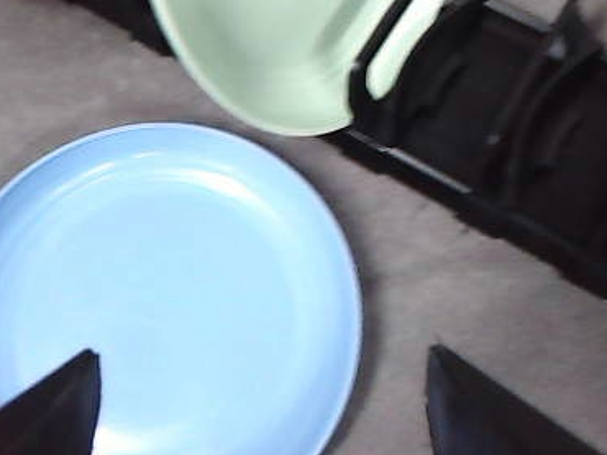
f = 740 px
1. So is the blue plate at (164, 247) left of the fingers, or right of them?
left
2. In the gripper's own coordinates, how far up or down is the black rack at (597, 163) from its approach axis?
0.050 m down
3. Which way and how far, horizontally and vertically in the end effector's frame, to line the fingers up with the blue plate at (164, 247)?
0.049 m left, 0.089 m down
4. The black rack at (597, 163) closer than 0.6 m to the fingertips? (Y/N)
Y
